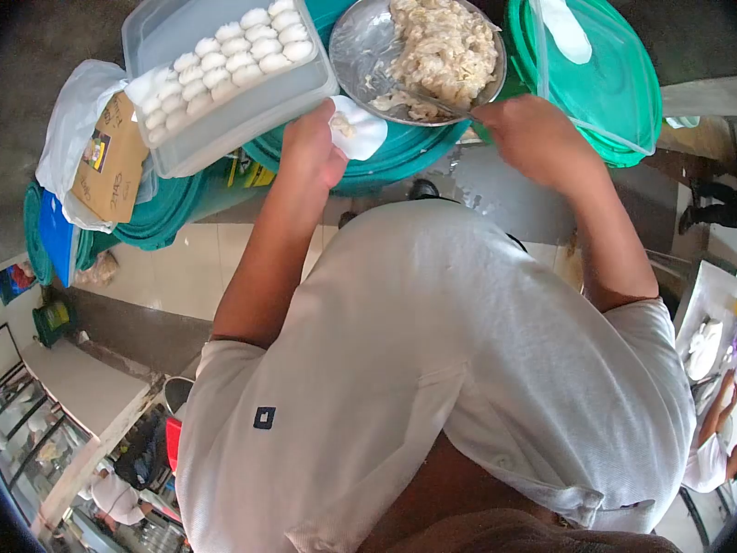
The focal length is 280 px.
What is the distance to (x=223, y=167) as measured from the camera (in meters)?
0.505

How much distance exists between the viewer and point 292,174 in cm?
27.2

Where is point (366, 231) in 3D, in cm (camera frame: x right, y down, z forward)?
(-0.2, -4.8, 29.5)

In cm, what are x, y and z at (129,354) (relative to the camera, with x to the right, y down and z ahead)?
(-219.0, 73.0, 182.3)

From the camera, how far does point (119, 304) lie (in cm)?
170.3

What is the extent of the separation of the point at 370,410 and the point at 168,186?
0.548 m

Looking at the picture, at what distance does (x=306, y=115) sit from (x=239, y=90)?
0.130 m

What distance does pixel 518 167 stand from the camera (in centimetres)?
22.5

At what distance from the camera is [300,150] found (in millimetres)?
267

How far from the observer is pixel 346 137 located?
0.334 m

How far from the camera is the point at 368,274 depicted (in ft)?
0.798

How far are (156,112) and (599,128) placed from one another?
76.1cm

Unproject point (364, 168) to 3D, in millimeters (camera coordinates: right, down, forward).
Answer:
(-7, -166, 415)

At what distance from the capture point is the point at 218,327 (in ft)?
1.006

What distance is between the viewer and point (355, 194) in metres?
0.439
